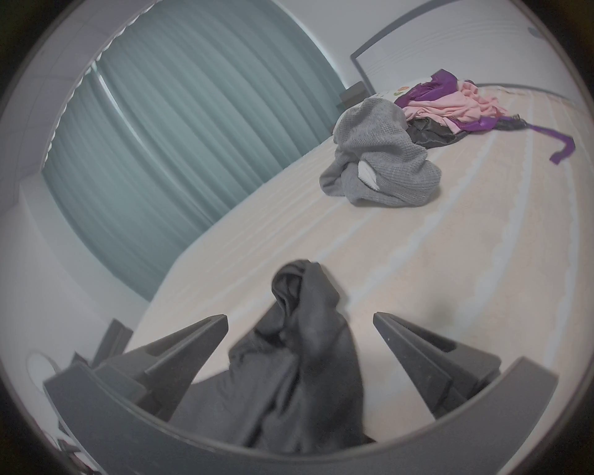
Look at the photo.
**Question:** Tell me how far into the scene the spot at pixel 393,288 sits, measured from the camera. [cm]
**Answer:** 11.7 centimeters

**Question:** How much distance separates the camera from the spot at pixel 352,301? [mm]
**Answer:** 132 millimeters

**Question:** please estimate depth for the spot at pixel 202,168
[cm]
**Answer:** 114.4 centimeters

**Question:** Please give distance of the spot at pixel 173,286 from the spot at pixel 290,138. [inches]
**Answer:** 51.6 inches

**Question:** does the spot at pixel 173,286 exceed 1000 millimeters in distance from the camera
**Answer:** No

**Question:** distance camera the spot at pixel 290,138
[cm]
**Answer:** 120.3 centimeters

